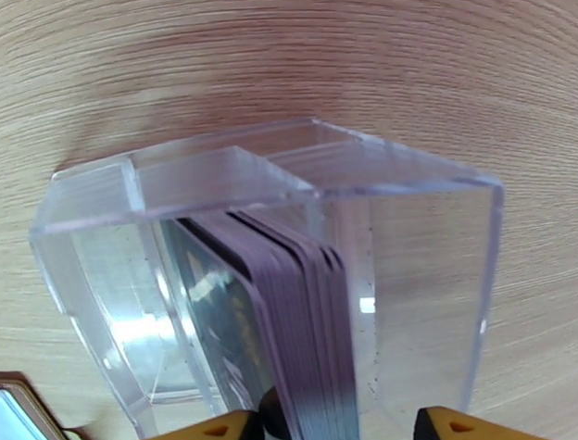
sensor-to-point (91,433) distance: 6.5 in.
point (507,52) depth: 4.4 in.
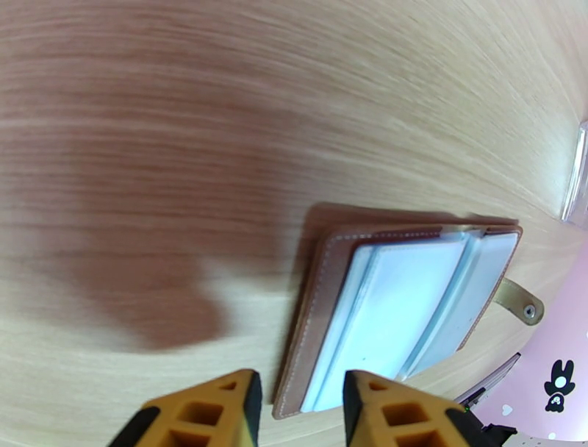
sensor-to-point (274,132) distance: 2.9 in.
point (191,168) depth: 2.8 in.
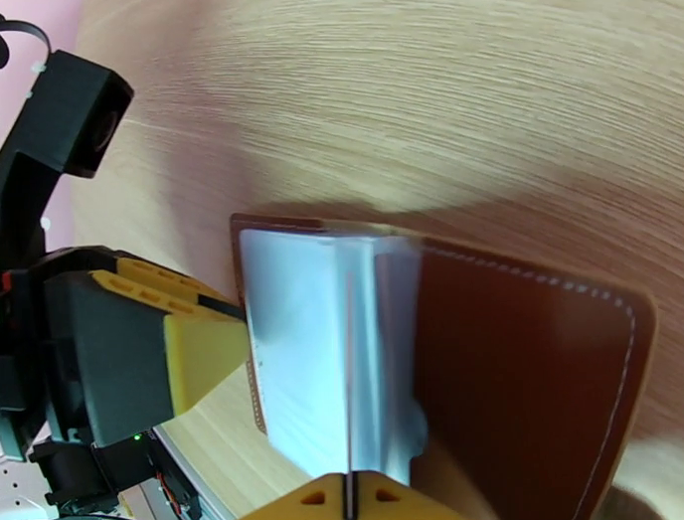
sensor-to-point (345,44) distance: 4.5 in.
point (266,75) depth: 5.5 in.
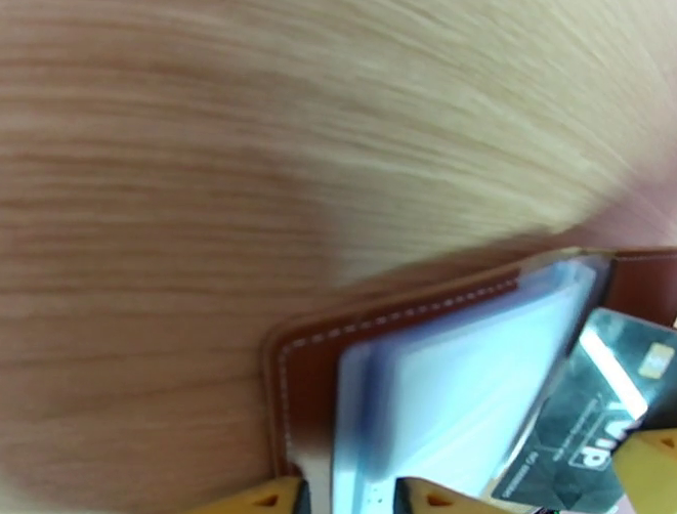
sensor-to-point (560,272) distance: 3.8 in.
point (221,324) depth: 2.5 in.
